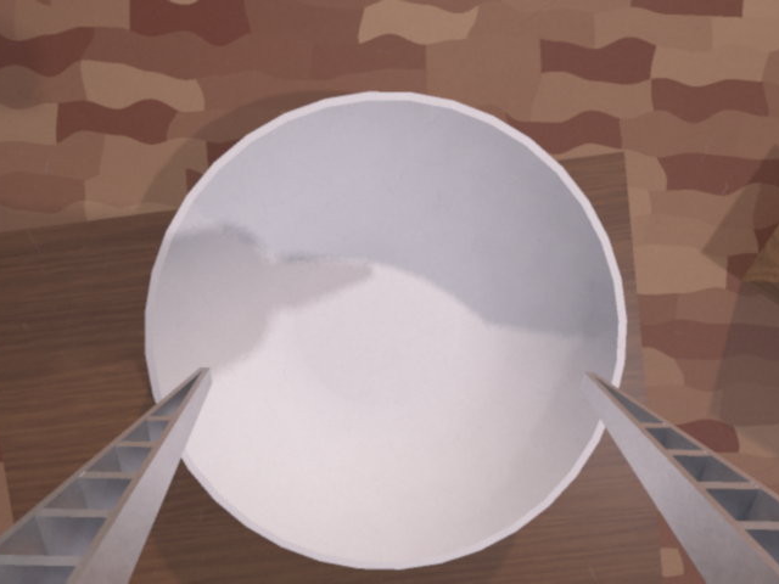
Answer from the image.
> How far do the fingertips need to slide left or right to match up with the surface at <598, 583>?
right 0.110m
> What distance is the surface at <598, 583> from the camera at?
0.231m
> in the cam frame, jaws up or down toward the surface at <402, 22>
up
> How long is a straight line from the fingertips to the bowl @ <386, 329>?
0.092m
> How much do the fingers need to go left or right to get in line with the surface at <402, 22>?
right 0.010m
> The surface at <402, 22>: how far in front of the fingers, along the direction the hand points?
0.139m
